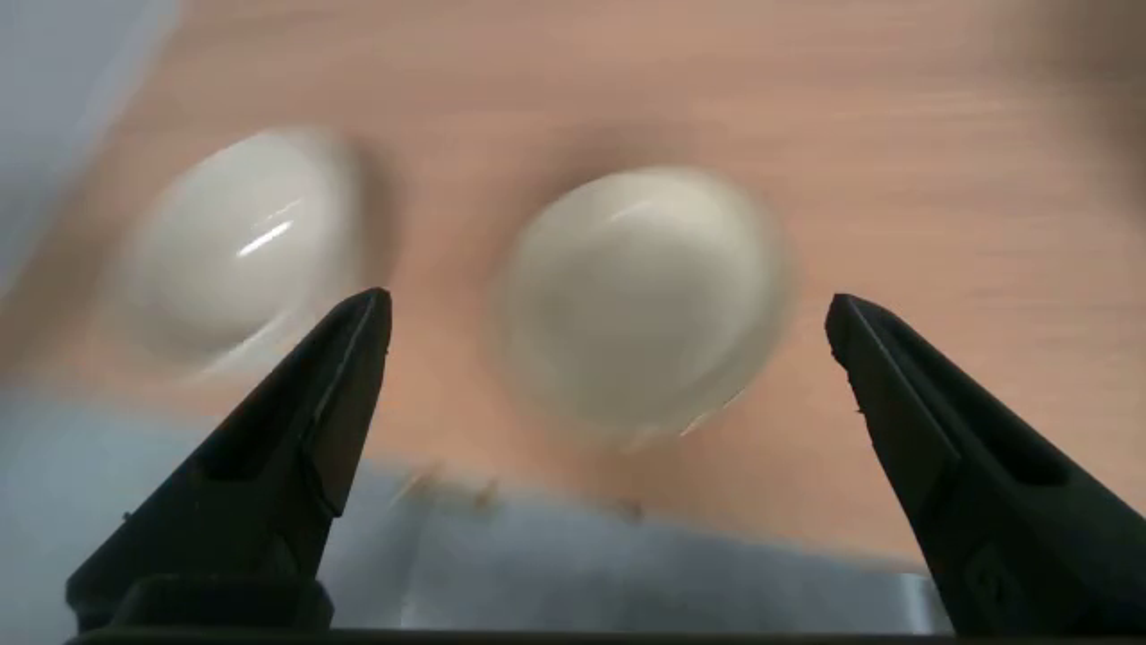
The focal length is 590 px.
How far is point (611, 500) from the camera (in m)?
0.254
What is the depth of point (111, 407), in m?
0.380
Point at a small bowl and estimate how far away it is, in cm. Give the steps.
Pixel: (641, 303)
Endpoints: (565, 419), (720, 180)
Span in the image = √((720 - 565)² + (419 - 180)²) = 285 px
Real span ≈ 15.0 cm
Depth = focal length × real span / span in the image = 590 × 15.0 / 285 = 31.1 cm
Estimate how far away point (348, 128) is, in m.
0.440
